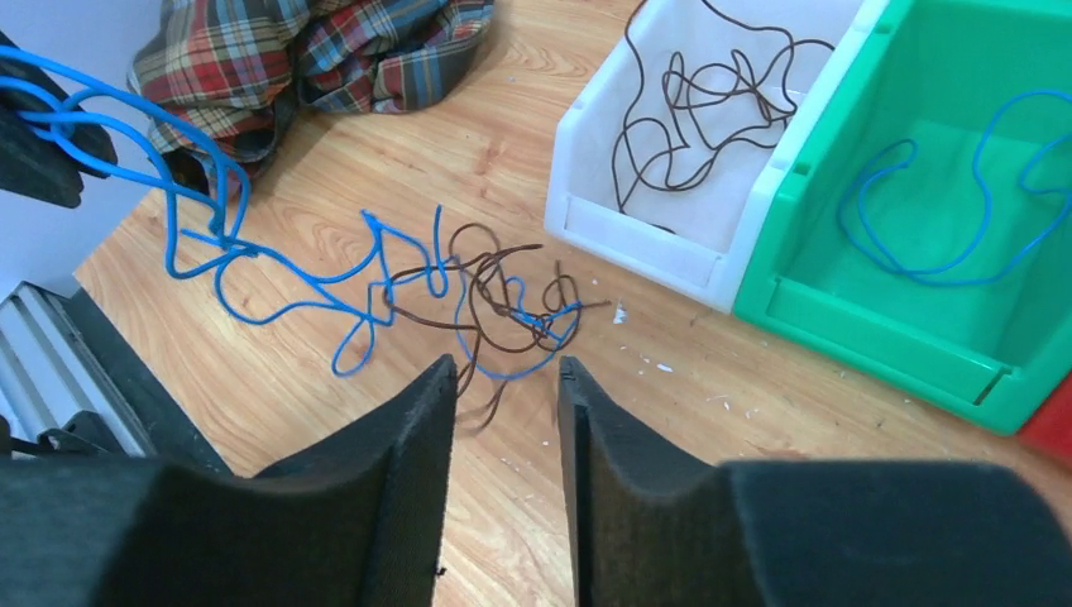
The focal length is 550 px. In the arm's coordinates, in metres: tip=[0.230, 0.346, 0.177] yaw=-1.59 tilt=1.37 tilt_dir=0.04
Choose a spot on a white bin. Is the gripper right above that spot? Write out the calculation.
White bin: at (694, 259)
Where the gripper would land: (613, 478)
Gap right in the picture ≈ 0.056 m
Gap up in the picture ≈ 0.098 m
Picture right, in the arm's axes = (cos(yaw), sin(yaw)) = (cos(-1.59), sin(-1.59)) = (-0.019, -1.000)
Picture up, in the arm's axes = (-sin(yaw), cos(yaw)) = (1.000, -0.019)
Move = gap right * picture right + gap up * picture up = 0.056 * (-0.019, -1.000) + 0.098 * (1.000, -0.019) = (0.097, -0.058) m
New position = tip + move = (0.230, 0.346) + (0.097, -0.058) = (0.327, 0.288) m
Distance to move = sqrt(0.097^2 + (-0.058)^2) = 0.113 m
Lined up (within 0.02 m)? 0.113 >= 0.02, so no
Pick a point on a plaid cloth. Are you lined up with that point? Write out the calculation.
Plaid cloth: at (247, 60)
Where the gripper would land: (613, 478)
Gap right in the picture ≈ -0.245 m
Gap up in the picture ≈ 0.306 m
Picture right, in the arm's axes = (cos(yaw), sin(yaw)) = (cos(-1.59), sin(-1.59)) = (-0.019, -1.000)
Picture up, in the arm's axes = (-sin(yaw), cos(yaw)) = (1.000, -0.019)
Move = gap right * picture right + gap up * picture up = -0.245 * (-0.019, -1.000) + 0.306 * (1.000, -0.019) = (0.311, 0.239) m
New position = tip + move = (0.230, 0.346) + (0.311, 0.239) = (0.541, 0.585) m
Distance to move = sqrt(0.311^2 + 0.239^2) = 0.392 m
Lined up (within 0.02 m)? 0.392 >= 0.02, so no
